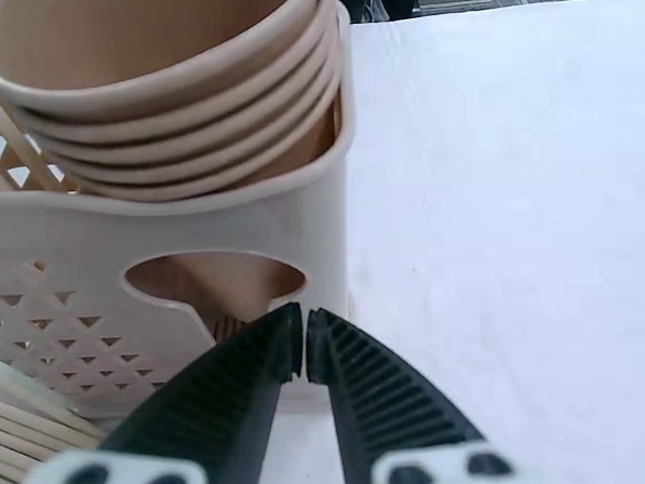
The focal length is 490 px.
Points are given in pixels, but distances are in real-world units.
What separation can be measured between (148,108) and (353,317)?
0.603 ft

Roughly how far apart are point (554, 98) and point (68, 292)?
0.322 m

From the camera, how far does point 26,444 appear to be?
231 millimetres

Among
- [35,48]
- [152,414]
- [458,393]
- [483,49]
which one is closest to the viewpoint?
[152,414]

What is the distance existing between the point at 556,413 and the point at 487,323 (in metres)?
0.049

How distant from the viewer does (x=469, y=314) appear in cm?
25.1

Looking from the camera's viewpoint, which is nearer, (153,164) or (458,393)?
(153,164)

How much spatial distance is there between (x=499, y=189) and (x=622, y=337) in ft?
0.338

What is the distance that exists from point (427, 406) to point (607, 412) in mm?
172

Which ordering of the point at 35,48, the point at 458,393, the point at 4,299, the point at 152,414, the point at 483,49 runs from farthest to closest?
the point at 483,49 → the point at 458,393 → the point at 4,299 → the point at 35,48 → the point at 152,414

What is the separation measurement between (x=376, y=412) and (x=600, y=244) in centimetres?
22.7

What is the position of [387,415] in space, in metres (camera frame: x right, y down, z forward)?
(0.012, 0.032, 0.091)

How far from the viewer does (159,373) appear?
0.192 m

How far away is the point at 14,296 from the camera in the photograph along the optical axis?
0.466 feet

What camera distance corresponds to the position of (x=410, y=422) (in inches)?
3.49

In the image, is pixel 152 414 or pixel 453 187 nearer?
pixel 152 414

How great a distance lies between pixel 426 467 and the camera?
7.7 centimetres

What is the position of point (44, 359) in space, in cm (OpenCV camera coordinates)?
(-10.1, 4.2, 17.7)

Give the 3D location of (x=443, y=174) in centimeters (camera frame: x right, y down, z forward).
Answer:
(7.5, -4.2, 30.5)

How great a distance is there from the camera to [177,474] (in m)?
0.073

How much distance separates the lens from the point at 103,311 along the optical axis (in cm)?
15.0

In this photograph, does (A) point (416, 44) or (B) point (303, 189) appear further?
(A) point (416, 44)

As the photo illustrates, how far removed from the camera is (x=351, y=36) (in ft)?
1.292
